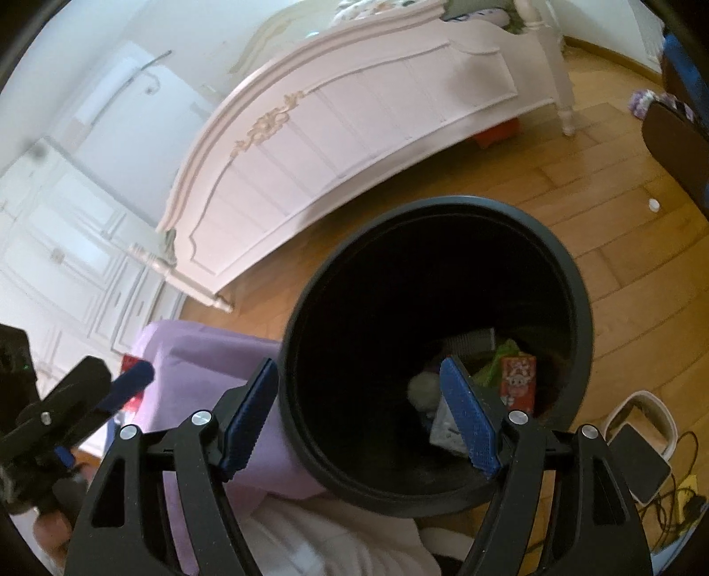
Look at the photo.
1. What is the distance between the camera and the point at (x=267, y=228)? Reply in plain English.
106.8 centimeters.
2. Which is closest to the camera between the point at (x=342, y=418) and the point at (x=263, y=142)? Reply in plain English.
The point at (x=342, y=418).
3. Which is farther out, the point at (x=419, y=391) or the point at (x=157, y=190)? Reply in plain English.
Looks like the point at (x=157, y=190).
4. Measure the straight-line distance from the point at (x=342, y=418) to the point at (x=417, y=505). Reply in plain English.
Around 16.4 centimeters, point to point.
5. Not the pixel distance, the real one: how far is the point at (x=263, y=142) from the point at (x=267, y=228)? Reply in plain English.
They're about 38.6 centimeters apart.
6. How far off is the point at (x=354, y=266) from whoever took this picture? Reply in plain English.
Somewhere near 31.5 centimeters.
7. How far does the point at (x=417, y=505) lie from the point of view of this shot? Reply in plain English.
Close to 12.9 centimeters.
8. how far is the point at (x=157, y=190) from the point at (x=419, y=391) in real life
Reply in plain English.
I'd say 306.5 centimeters.
